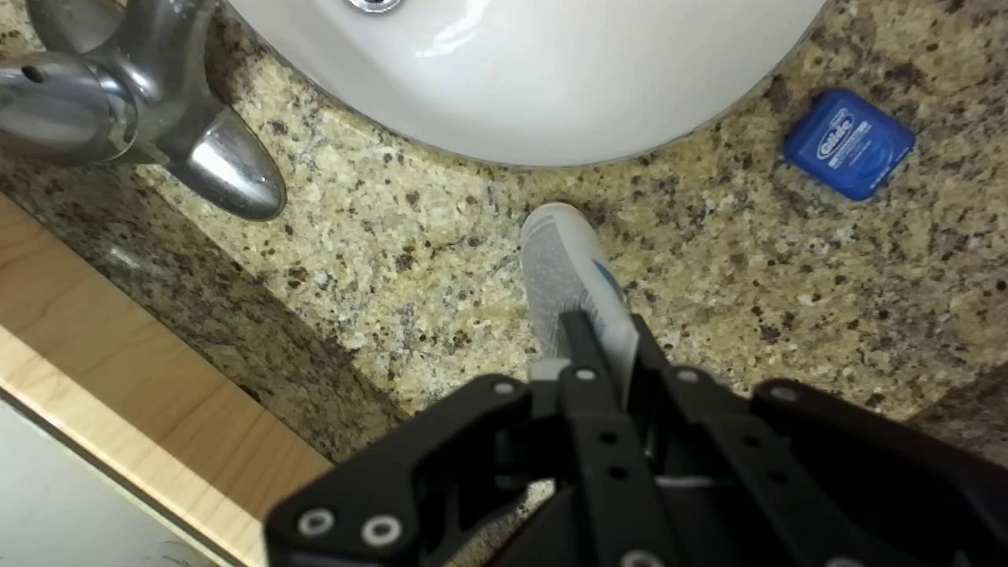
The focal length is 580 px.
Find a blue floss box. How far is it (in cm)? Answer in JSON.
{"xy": [848, 144], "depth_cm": 28.4}
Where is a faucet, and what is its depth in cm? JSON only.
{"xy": [106, 97], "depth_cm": 24.8}
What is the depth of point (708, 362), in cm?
35.8
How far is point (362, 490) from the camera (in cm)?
9.0
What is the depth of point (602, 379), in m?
0.126
